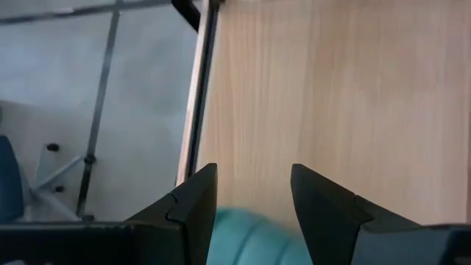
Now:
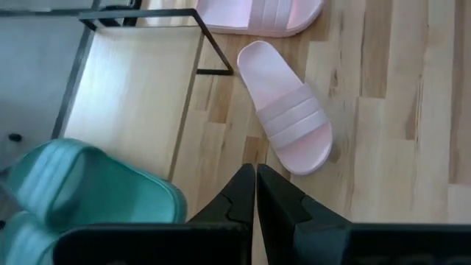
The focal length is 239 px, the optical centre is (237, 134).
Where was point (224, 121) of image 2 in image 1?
hidden
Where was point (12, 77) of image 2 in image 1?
[42, 86]
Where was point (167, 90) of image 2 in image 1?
[424, 111]
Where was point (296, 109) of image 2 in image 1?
out of view
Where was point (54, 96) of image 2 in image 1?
[86, 101]
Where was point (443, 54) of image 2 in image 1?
out of view
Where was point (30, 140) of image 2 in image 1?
[67, 150]
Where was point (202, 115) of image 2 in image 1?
hidden
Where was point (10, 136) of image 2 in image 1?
[48, 146]
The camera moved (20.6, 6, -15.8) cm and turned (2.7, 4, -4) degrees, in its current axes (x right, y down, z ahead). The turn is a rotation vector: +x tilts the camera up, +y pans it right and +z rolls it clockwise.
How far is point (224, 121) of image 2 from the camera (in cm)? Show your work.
Match in image 1: hidden, so can't triangulate
Estimated depth ≈ 45.2 cm
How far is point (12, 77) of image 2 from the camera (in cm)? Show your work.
Match in image 1: (42, 86)
Lens distortion: small
Corrected for the turn = (42, 86) rotated by (-2.7, -4, 4) degrees = (18, 80)
Parallax in x = 18 - 12 = 6 px, too small to triangulate
Estimated depth ≈ 202.7 cm
